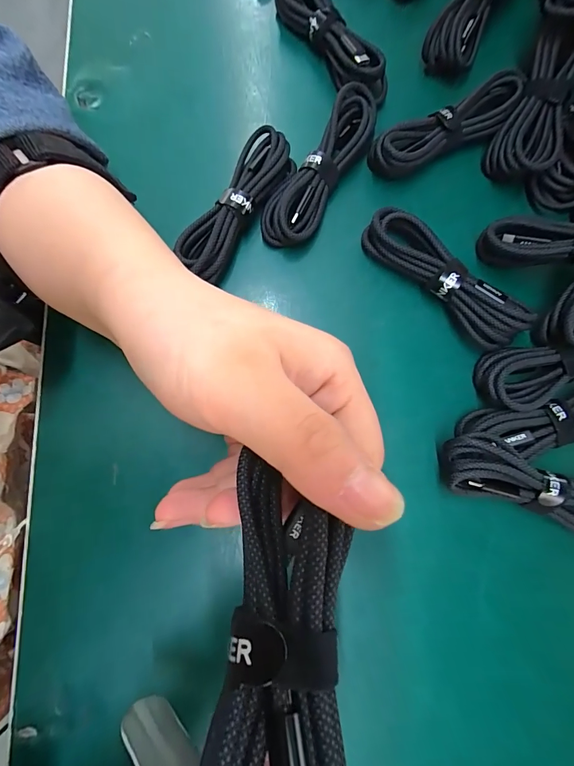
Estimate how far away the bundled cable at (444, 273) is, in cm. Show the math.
Edge pixels: (371, 218), (515, 337)
Real size ≈ 11.5 cm
Size in pixels = √((515 − 371)² + (337 − 218)²) = 187 px
Focal length ≈ 350 px
Distance = focal length × real size ÷ size in pixels = 350 × 11.5 ÷ 187 = 21.5 cm
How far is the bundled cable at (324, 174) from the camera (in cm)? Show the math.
Edge pixels: (370, 91), (270, 247)
Real size ≈ 12.2 cm
Size in pixels = √((370 − 270)² + (247 − 91)²) = 185 px
Distance = focal length × real size ÷ size in pixels = 350 × 12.2 ÷ 185 = 23.1 cm
